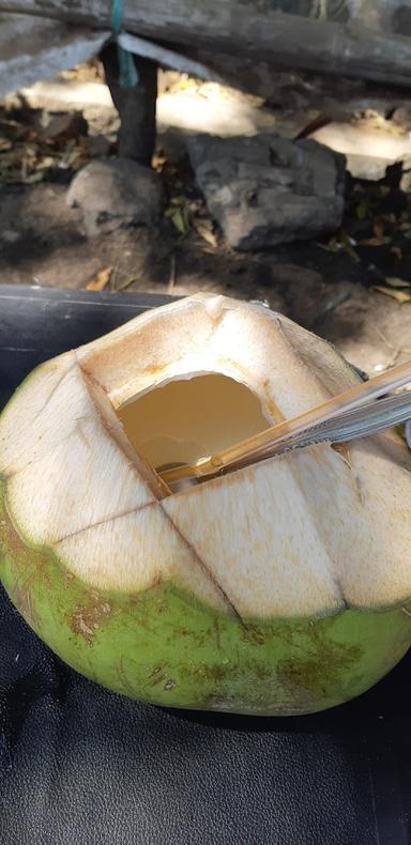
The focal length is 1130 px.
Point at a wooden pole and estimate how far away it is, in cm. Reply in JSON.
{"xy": [134, 106], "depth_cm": 224.3}
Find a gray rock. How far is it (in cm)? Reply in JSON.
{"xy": [269, 187], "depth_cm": 224.8}
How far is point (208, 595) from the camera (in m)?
1.242
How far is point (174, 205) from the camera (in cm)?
231.6
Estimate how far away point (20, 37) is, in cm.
201.3
